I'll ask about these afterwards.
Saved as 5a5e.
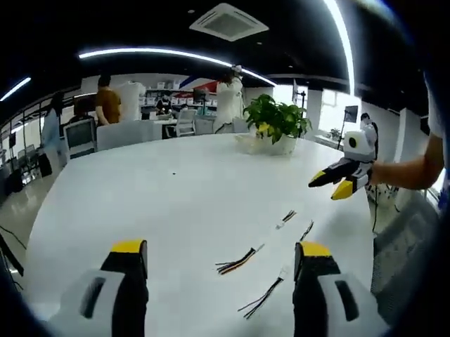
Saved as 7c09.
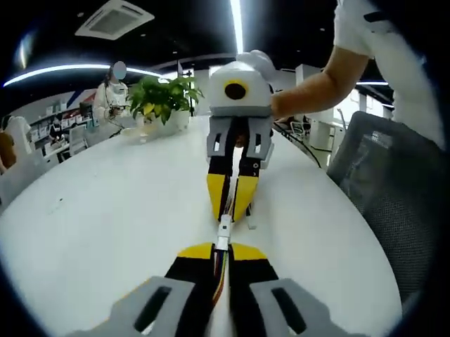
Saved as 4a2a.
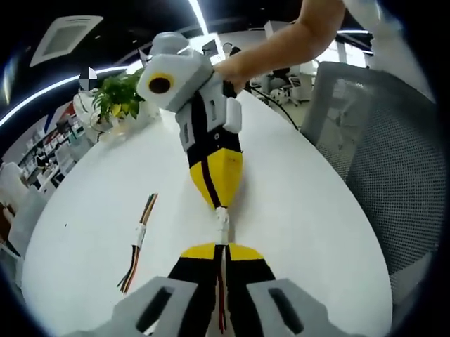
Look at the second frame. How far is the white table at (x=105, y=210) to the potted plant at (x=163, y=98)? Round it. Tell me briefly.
Best guess: 54 centimeters.
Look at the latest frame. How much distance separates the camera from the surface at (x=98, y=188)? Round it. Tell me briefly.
It's 28 centimeters away.
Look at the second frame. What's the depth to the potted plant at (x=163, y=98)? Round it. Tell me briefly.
54 centimeters, roughly.
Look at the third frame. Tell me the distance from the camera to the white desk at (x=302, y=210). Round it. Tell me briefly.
I'd estimate 15 centimeters.
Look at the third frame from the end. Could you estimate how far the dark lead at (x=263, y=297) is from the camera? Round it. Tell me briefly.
13 centimeters or so.
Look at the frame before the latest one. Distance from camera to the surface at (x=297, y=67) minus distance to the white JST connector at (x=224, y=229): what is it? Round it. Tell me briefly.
Depth difference is 332 centimeters.
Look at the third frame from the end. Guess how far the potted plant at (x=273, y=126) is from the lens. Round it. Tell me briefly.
Roughly 67 centimeters from the viewpoint.
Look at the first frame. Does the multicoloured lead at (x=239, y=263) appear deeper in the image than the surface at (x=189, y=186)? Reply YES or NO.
NO
